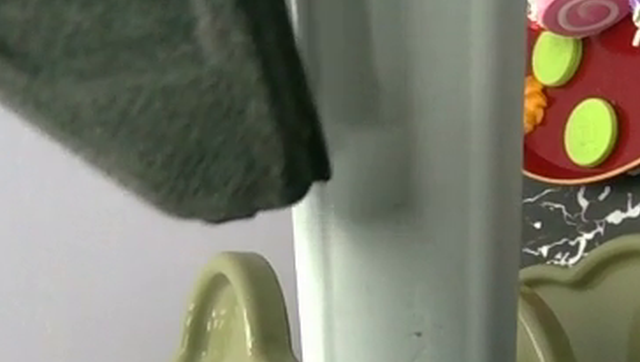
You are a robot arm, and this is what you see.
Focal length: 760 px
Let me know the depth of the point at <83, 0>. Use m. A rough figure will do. Approximately 0.05 meters
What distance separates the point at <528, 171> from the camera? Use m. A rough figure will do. Approximately 0.51 meters
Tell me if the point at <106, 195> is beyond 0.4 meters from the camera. Yes
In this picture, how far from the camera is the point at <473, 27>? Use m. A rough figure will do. Approximately 0.06 meters
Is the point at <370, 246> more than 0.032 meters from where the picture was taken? Yes
